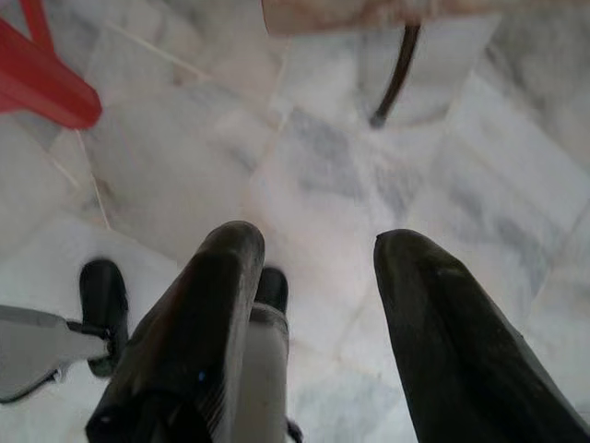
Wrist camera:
Question: What distance is point <492, 123> from the camera at? Report lengths in metres.
Answer: 0.675

Question: What's the distance to point <347, 117> from the camera position? Report lengths in metres.
Answer: 0.660

Question: Point <151, 403> — depth? Report lengths in metres.
Answer: 0.060

Question: Compute the depth of point <334, 362> in camera coordinates. Report lengths in metres.
Answer: 0.651

Question: distance camera point <394, 89>
Report lengths in metres.
Answer: 0.571

Question: Not the pixel distance, the real one: how far is point <394, 89> from point <334, 362>? Report lengths in metres.
Answer: 0.464

Question: Please tell me the depth of point <90, 17> as seen from the camera. Report lengths in metres.
Answer: 0.644

